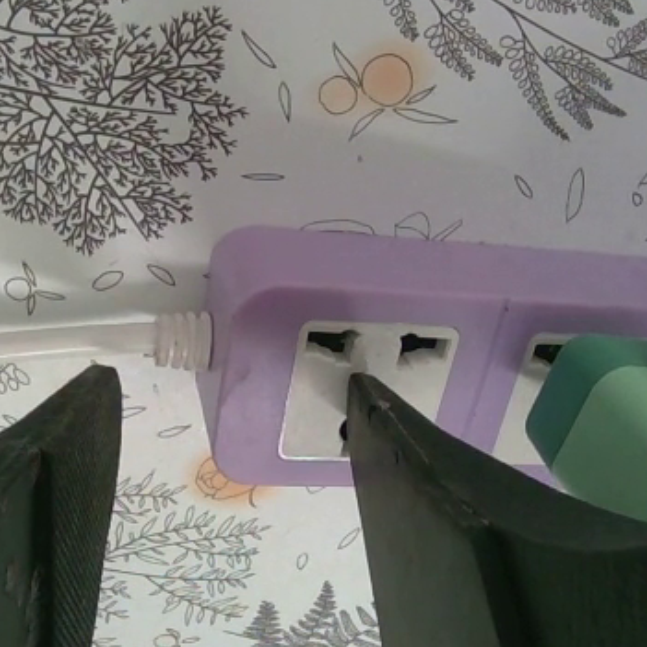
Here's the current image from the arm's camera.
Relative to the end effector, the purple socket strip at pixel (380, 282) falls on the right.
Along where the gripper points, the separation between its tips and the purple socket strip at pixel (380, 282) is 1.2 centimetres.
